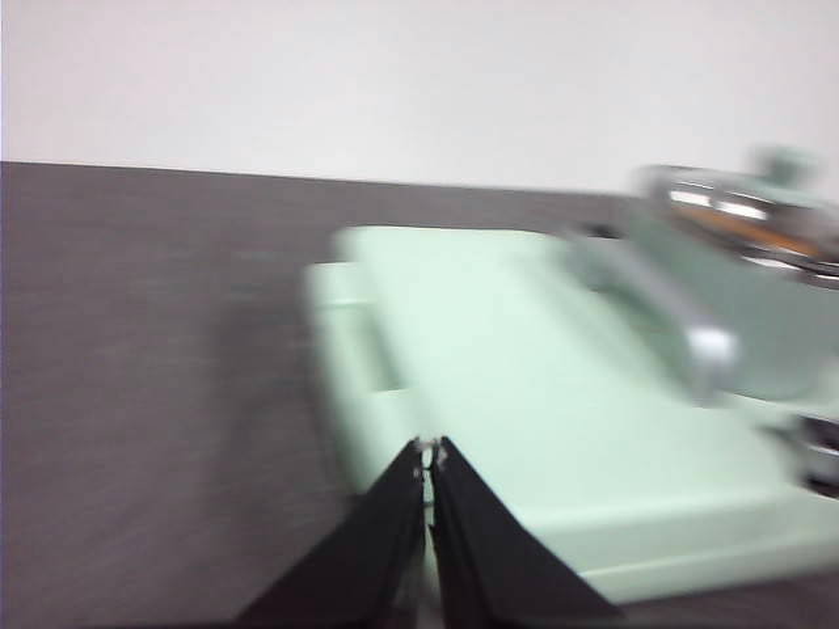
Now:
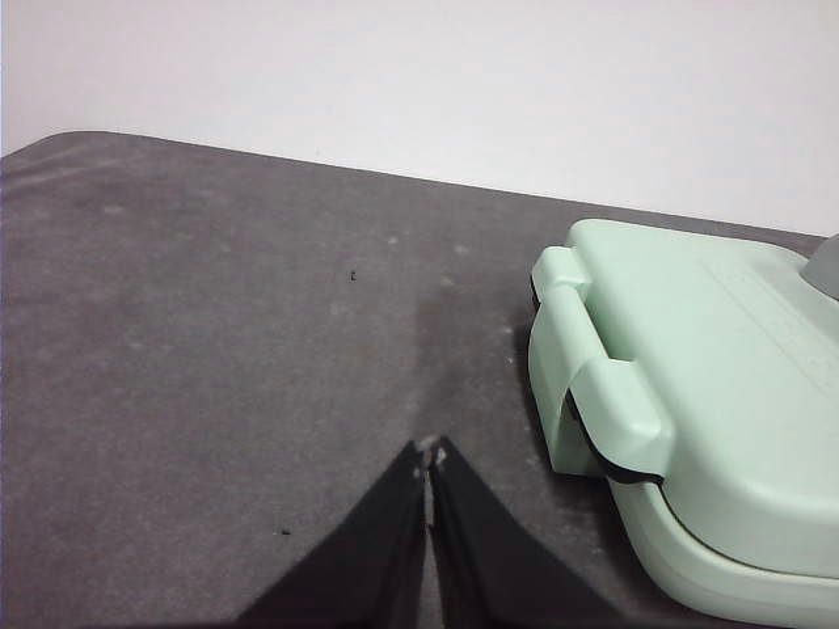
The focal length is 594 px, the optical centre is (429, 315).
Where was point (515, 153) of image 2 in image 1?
[301, 138]
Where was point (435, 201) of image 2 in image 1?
[220, 198]
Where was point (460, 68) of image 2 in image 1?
[225, 52]
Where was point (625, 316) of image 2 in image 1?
[397, 340]
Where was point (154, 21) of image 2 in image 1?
out of view
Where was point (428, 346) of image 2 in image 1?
[217, 379]
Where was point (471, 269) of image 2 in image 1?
[263, 277]
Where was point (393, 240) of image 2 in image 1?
[173, 254]
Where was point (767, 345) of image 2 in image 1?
[520, 349]
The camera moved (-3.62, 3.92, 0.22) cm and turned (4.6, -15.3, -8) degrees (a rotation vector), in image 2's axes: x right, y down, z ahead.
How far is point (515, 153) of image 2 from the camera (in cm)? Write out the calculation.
Match in image 1: (301, 138)
Lens distortion: small
Corrected for the turn = (301, 138) rotated by (-4.6, 15.3, 8) degrees = (484, 187)
Parallax in y = 187 − 153 = 34 px
Pixels from centre = 187 − 315 = -128 px
Depth = (focal length × move down − pixels from centre × move ahead) / parallax = (594 × 3.92 − (-128) × 0.22) / 34 = (2328.48 − (-28.16)) / 34 = 2356.64 / 34 = 69.3 cm
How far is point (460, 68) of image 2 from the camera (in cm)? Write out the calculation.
Match in image 1: (225, 52)
Lens distortion: small
Corrected for the turn = (225, 52) rotated by (-4.6, 15.3, 8) degrees = (426, 104)
Parallax in y = 104 − 68 = 36 px
Pixels from centre = 104 − 315 = -211 px
Depth = (focal length × move down − pixels from centre × move ahead) / parallax = (594 × 3.92 − (-211) × 0.22) / 36 = (2328.48 − (-46.42)) / 36 = 2374.9 / 36 = 66.0 cm
